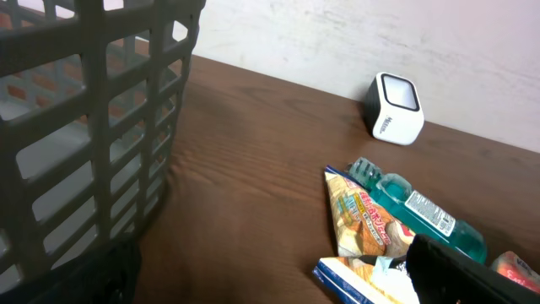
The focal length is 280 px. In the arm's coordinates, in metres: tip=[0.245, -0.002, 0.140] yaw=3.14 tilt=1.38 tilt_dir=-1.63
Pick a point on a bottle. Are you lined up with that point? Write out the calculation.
Bottle: pixel (407, 205)
Spot straight below the gripper: below the picture
Offset right in the picture ≈ 0.199 m
Offset up in the picture ≈ 0.163 m
Picture right, in the arm's axes = (cos(yaw), sin(yaw)) = (cos(3.14), sin(3.14)) = (-1.000, 0.002)
Picture up, in the arm's axes = (-sin(yaw), cos(yaw)) = (-0.002, -1.000)
Move = offset right × picture right + offset up × picture up = 0.199 × (-1.000, 0.002) + 0.163 × (-0.002, -1.000) = (-0.199, -0.163) m
New position = tip + move = (0.245, -0.002) + (-0.199, -0.163) = (0.046, -0.165) m
Length of the move = √((-0.199)² + (-0.163)²) = 0.257 m
Lined up (within 0.02 m)? 0.257 ≥ 0.02, so no
